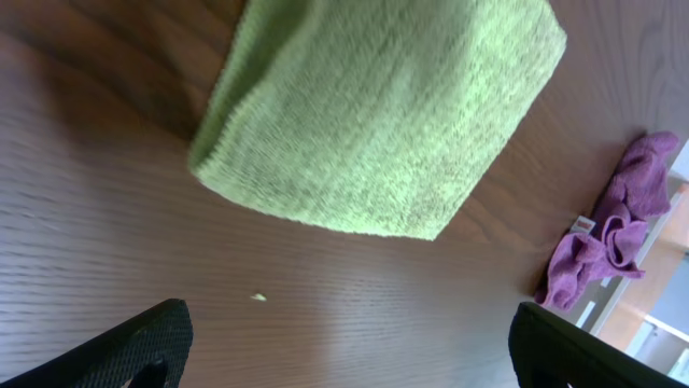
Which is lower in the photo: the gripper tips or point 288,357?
In the photo, point 288,357 appears lower than the gripper tips.
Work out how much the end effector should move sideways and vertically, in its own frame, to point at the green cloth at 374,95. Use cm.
Move 1.1 centimeters right and 4.7 centimeters up.
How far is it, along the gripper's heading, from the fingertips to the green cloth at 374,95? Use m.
0.068 meters along the approach axis.
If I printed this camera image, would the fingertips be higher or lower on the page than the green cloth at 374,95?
In the camera image, the fingertips appear lower than the green cloth at 374,95.
